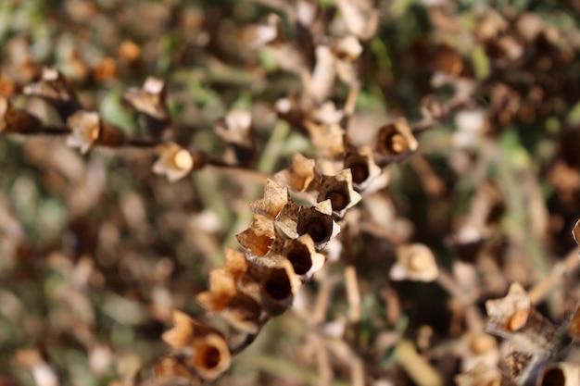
Query: What's the distance to the dried seed pod near 521,323 from the camera position?
Result: Roughly 0.272 m
